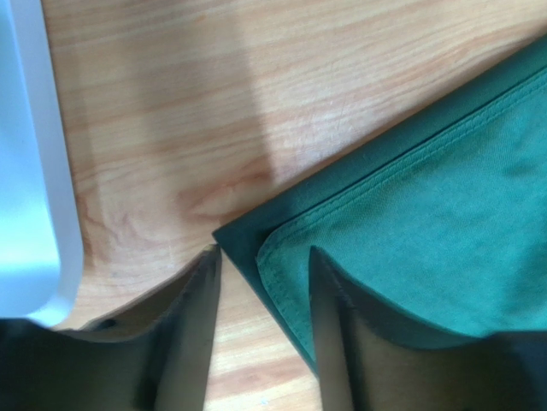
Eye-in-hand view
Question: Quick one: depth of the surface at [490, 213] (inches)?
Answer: about 6 in

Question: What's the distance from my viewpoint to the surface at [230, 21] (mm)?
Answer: about 139 mm

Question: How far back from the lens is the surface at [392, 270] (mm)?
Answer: about 172 mm

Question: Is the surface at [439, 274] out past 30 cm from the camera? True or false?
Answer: false

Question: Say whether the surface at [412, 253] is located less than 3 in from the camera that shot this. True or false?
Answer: false

